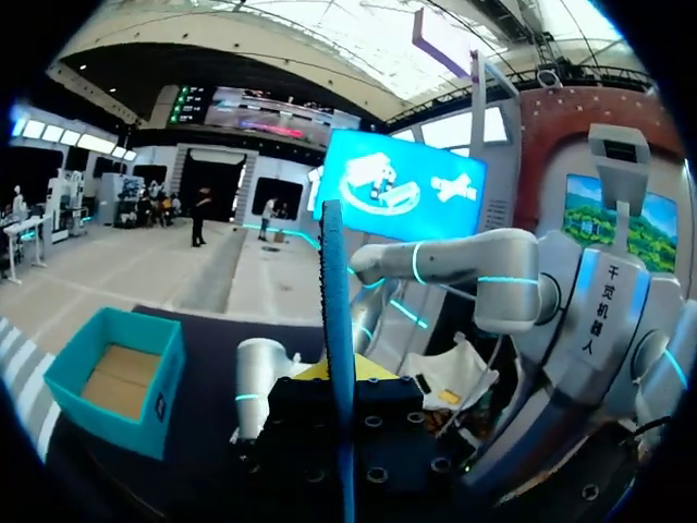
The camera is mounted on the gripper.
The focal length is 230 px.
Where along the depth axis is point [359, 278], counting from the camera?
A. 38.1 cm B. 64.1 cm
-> B.
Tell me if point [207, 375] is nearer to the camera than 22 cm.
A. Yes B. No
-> B.
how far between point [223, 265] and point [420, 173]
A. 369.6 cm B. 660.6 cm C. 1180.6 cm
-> A.
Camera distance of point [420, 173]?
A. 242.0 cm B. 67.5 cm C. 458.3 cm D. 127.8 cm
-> D.
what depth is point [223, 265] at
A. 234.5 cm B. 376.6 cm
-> B.
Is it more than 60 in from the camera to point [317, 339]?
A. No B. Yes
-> A.
